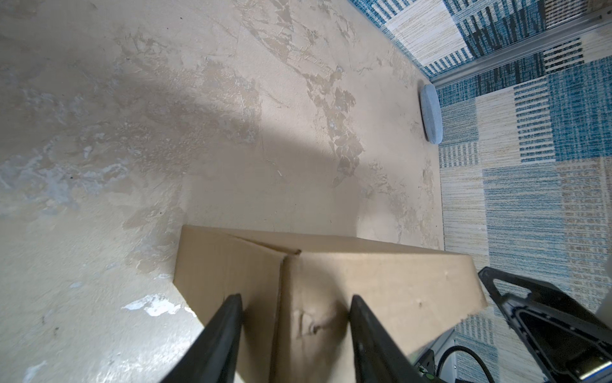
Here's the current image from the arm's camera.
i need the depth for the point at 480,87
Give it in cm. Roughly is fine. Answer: Approx. 67 centimetres
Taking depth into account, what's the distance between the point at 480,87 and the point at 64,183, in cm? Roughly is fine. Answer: Approx. 95 centimetres
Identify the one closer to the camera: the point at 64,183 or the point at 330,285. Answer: The point at 330,285
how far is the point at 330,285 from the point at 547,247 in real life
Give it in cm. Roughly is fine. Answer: Approx. 79 centimetres
